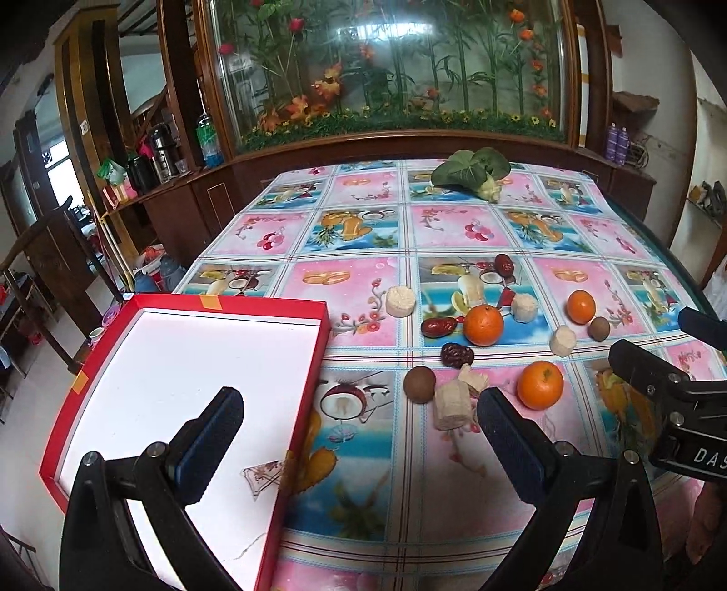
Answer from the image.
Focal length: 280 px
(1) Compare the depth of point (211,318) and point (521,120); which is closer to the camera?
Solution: point (211,318)
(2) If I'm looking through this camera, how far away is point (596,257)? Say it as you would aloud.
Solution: twenty-nine centimetres
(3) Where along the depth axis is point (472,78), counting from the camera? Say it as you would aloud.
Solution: ninety-two centimetres
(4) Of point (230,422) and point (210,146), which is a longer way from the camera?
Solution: point (210,146)
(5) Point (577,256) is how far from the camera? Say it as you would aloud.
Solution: twenty-nine centimetres
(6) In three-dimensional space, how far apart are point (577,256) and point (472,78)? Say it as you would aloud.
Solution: one hundred twenty-three centimetres
